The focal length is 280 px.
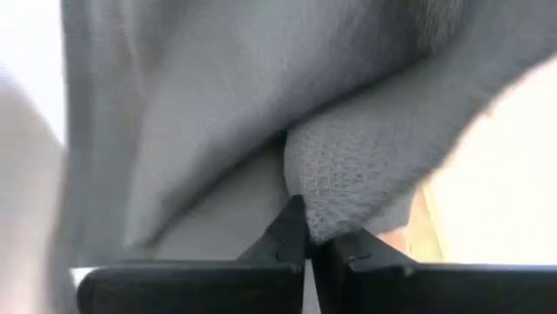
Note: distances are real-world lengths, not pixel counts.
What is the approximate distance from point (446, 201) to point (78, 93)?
24.8 cm

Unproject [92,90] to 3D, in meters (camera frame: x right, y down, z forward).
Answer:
(-0.122, -0.045, 0.182)

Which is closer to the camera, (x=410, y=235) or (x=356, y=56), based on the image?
(x=356, y=56)

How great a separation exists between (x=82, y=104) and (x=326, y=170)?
6.82 inches

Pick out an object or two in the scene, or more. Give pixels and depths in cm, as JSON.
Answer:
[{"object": "towel", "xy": [335, 205], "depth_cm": 8.9}]

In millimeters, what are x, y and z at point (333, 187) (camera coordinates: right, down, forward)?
(18, 9, 93)

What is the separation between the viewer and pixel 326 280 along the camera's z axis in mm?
76

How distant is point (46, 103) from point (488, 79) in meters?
0.236

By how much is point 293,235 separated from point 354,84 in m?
0.063

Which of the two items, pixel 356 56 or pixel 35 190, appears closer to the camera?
pixel 356 56

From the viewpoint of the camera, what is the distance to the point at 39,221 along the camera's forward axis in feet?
0.554

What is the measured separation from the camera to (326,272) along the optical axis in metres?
0.075

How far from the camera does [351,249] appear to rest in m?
0.065

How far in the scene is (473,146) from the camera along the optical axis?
19.3 centimetres

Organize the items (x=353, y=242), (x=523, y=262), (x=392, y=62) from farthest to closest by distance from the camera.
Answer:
(x=523, y=262), (x=392, y=62), (x=353, y=242)

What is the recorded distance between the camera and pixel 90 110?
0.182m

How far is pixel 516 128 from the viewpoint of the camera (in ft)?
0.644

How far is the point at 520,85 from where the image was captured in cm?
21.4
